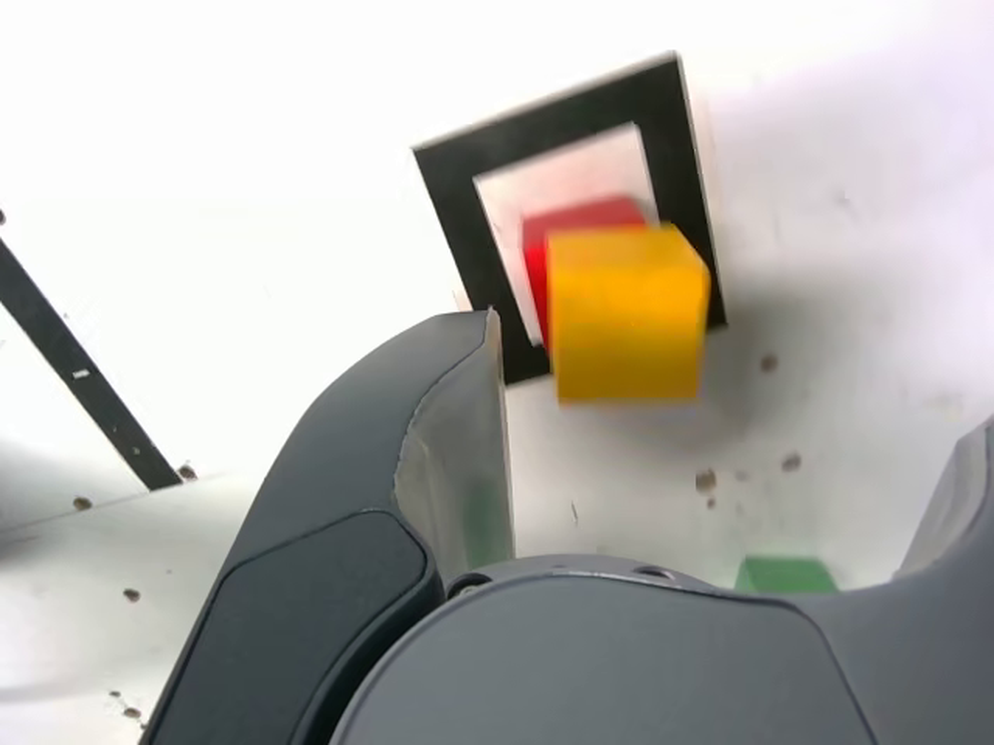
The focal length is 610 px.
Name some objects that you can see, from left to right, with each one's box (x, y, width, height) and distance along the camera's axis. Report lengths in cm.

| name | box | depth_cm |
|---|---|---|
| black square frame | [415, 54, 312, 329] | 20.9 |
| red cube | [522, 196, 124, 153] | 21.3 |
| yellow cube | [547, 225, 163, 175] | 16.3 |
| green block | [735, 557, 102, 37] | 30.5 |

